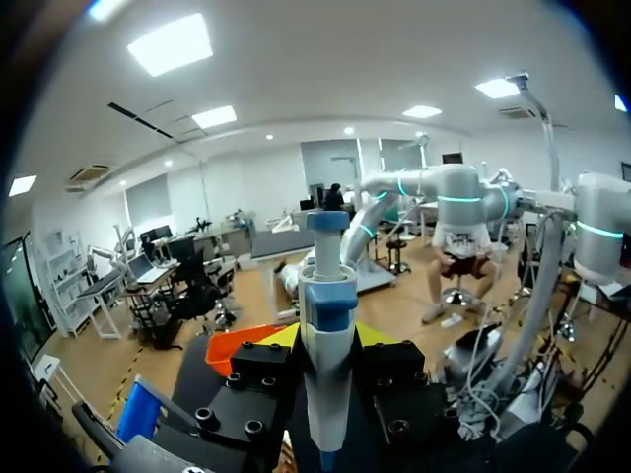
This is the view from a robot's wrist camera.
Euclidean the white-and-blue pipette @ [325, 297]–point [186, 395]: 0.73 metres
nearest pick (the white-and-blue pipette @ [325, 297], point [213, 338]): the white-and-blue pipette @ [325, 297]
line length point [232, 168] to point [213, 338]: 4.89 metres
point [186, 395] camera range: 0.43 metres
range to point [429, 252]: 3.34 metres
